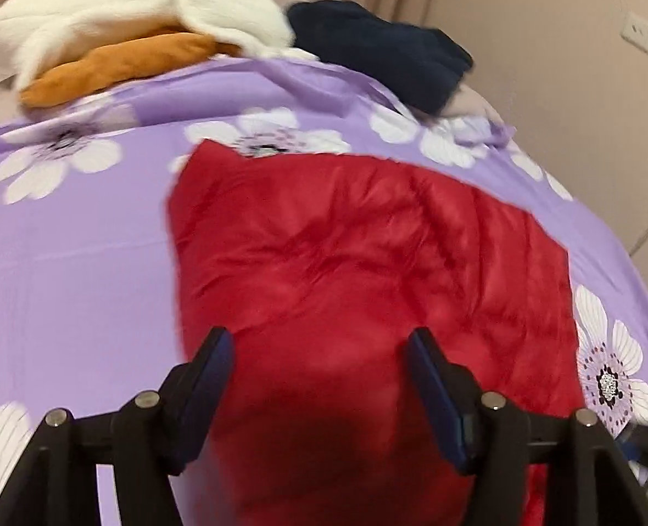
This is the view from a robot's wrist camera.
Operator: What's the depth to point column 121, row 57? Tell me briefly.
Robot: In this image, the depth of point column 121, row 57 is roughly 32.5 centimetres.
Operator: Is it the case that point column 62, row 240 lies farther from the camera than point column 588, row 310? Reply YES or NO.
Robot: NO.
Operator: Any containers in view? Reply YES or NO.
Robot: NO.
